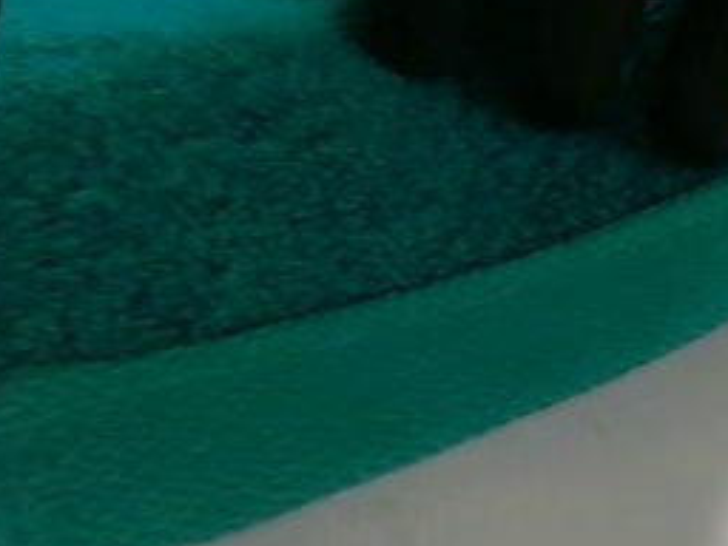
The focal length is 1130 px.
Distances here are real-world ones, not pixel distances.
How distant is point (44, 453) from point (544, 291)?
0.208 feet

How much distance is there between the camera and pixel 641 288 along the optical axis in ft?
0.486

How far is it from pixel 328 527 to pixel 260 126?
0.169 ft

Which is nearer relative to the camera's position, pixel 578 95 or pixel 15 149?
pixel 15 149

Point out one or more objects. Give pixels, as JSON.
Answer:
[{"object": "towel", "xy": [288, 277]}]

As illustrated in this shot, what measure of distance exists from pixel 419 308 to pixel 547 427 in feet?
0.068

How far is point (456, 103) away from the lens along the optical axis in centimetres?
15.2

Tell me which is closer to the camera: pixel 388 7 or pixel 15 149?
pixel 15 149

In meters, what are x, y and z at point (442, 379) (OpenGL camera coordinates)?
(0.009, -0.012, -0.127)

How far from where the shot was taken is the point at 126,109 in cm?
13.4

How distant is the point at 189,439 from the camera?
11.1 centimetres

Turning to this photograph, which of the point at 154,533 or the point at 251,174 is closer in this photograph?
the point at 154,533

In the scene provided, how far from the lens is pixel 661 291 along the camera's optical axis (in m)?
0.150

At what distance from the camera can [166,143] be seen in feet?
0.435

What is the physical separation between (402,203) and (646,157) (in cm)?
4.2

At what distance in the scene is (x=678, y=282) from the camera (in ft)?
0.501

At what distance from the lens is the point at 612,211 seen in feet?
0.489

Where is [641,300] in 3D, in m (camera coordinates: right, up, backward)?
(0.037, -0.004, -0.148)
